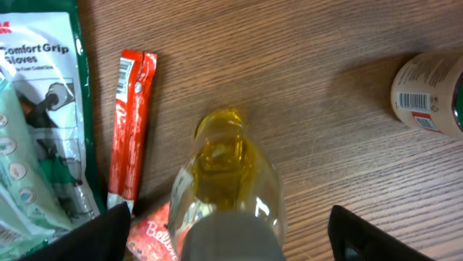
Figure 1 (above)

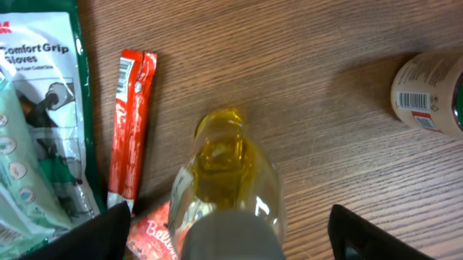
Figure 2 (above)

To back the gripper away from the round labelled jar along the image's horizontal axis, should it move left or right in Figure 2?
left
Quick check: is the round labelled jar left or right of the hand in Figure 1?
right
